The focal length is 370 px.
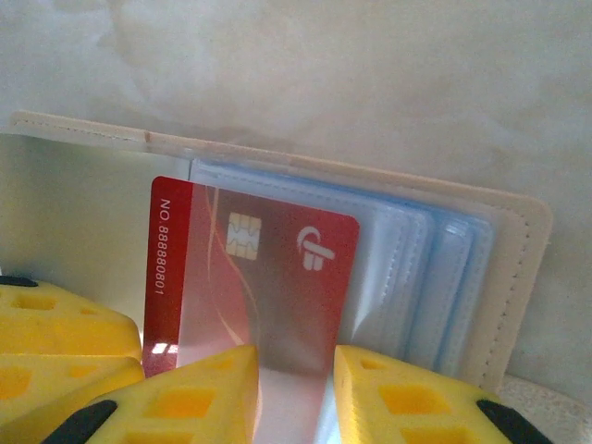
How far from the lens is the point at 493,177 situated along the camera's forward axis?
78 millimetres

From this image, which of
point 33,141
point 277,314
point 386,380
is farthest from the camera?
point 33,141

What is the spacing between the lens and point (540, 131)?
73 mm

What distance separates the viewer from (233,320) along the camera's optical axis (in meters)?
0.097

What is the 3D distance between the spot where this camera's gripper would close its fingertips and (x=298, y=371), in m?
0.005

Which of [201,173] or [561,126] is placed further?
[201,173]

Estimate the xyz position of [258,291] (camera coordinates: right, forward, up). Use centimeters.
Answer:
(-1.0, 9.4, -1.7)

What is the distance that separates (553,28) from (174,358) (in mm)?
119

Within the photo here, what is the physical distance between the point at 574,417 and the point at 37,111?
17.9 centimetres

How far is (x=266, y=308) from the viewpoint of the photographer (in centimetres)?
9.4

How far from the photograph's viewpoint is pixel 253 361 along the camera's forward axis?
8.5 cm

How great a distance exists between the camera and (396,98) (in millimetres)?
82

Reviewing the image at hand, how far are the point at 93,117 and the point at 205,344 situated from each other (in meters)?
0.081

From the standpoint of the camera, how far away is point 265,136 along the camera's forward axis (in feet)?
0.314

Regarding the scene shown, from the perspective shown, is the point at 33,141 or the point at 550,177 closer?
the point at 550,177

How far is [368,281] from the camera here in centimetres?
8.4

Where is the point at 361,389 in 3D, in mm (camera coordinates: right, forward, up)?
(12, 68, -31)

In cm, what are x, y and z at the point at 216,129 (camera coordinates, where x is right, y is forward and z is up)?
(-2.2, 10.1, 2.7)

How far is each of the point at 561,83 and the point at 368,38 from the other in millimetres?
40

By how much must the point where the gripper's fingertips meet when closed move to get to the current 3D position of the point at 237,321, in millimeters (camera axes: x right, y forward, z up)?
(-16, 4, 10)

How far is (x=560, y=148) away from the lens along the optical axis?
0.072m

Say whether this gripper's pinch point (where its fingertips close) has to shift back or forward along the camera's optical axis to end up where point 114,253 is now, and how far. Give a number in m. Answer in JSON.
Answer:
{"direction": "forward", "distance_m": 0.021}

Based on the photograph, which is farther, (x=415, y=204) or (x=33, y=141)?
(x=33, y=141)

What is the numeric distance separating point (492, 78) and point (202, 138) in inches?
2.88

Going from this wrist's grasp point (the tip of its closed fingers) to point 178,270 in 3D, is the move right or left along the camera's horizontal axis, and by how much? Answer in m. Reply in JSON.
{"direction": "left", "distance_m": 0.033}

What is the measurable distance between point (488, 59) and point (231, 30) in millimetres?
62

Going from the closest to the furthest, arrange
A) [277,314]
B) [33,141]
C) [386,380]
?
1. [386,380]
2. [277,314]
3. [33,141]
